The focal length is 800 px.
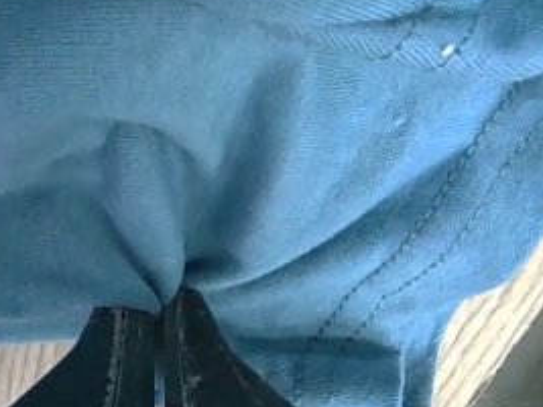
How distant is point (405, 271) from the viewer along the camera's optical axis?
141 millimetres

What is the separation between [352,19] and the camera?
106 mm

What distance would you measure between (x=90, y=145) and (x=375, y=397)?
0.07 m

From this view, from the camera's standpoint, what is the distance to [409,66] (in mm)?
114

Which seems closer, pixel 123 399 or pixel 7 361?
pixel 123 399

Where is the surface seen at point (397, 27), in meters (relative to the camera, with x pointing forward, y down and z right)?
(0.109, -0.024, 0.017)

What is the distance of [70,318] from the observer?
5.29 inches

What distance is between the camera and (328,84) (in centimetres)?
11.8

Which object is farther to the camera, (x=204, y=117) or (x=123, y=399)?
(x=204, y=117)

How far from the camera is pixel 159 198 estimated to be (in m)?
0.12

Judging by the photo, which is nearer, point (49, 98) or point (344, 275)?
point (49, 98)

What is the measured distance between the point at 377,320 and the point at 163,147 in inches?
2.10

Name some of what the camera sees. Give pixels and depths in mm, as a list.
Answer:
- cloth (29,13): 105 mm

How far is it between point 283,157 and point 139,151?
0.072 ft

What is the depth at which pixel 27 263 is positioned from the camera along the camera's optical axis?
12.9 centimetres

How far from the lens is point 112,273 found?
13.0 cm

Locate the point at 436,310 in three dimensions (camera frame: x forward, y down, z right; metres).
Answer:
(0.151, 0.020, 0.030)

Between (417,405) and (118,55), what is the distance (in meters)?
0.10
